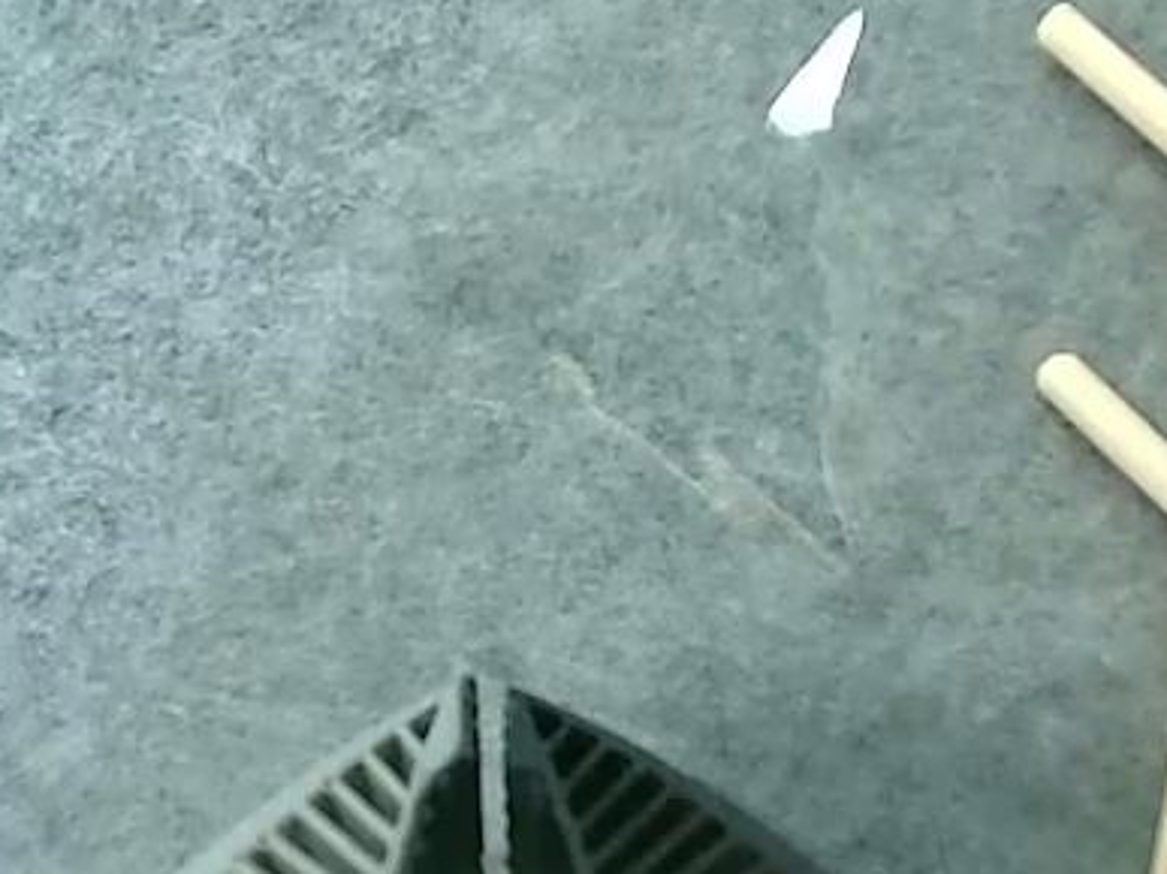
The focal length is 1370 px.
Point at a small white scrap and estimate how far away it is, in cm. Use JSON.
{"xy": [818, 73], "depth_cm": 15.6}
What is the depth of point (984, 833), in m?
0.141
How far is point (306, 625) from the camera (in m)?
0.154
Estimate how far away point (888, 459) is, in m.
0.147
